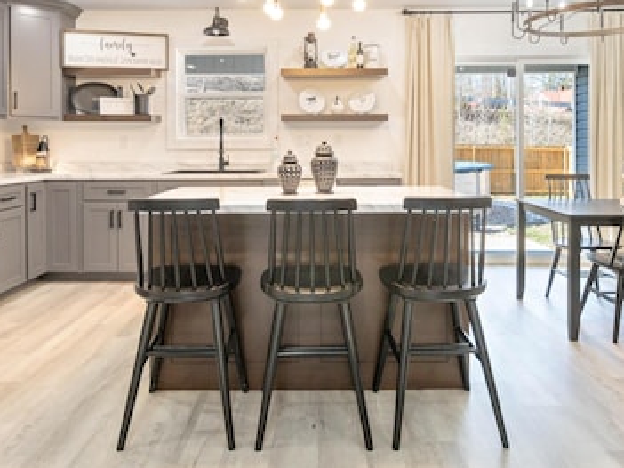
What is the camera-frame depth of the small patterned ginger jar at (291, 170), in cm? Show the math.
Edge pixels: (290, 150), (290, 195)
Actual size across the line of sight ≈ 22.8 cm
Size in pixels = 195 - 150 = 45 px
Focal length ≈ 610 px
Depth = focal length × actual size / size in pixels = 610 × 22.8 / 45 = 309.1 cm
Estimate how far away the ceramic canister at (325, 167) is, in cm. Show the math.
Edge pixels: (324, 141), (324, 193)
Actual size across the line of sight ≈ 27.3 cm
Size in pixels = 193 - 141 = 52 px
Depth = focal length × actual size / size in pixels = 610 × 27.3 / 52 = 320.2 cm
